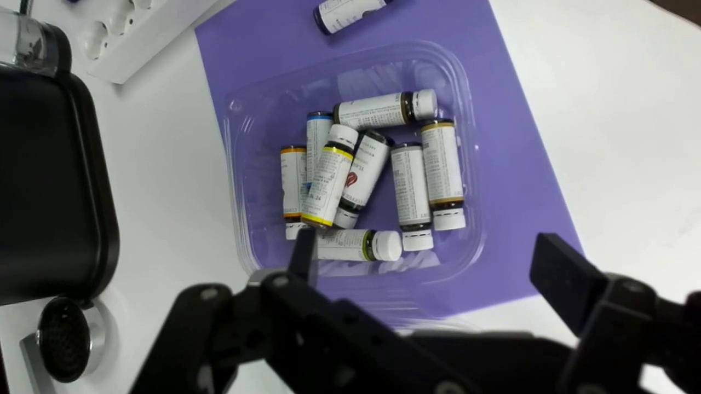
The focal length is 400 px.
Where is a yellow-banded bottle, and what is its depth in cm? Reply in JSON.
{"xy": [328, 189], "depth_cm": 29.7}
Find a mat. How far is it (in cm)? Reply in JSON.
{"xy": [517, 180], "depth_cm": 28.4}
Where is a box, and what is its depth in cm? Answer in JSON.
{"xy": [269, 115], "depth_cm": 36.8}
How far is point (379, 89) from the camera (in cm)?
32.4
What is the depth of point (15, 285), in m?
0.386
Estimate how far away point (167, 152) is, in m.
0.422
